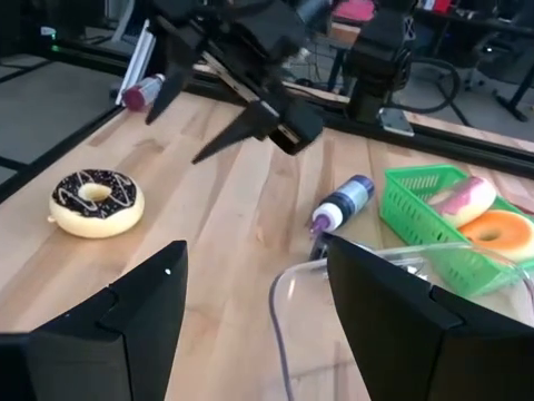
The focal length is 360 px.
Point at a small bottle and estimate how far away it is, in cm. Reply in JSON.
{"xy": [339, 206], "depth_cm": 37.6}
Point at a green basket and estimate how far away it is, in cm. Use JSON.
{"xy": [416, 216], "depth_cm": 36.1}
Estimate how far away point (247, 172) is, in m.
0.46
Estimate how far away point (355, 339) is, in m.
0.09
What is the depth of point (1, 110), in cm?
216.1
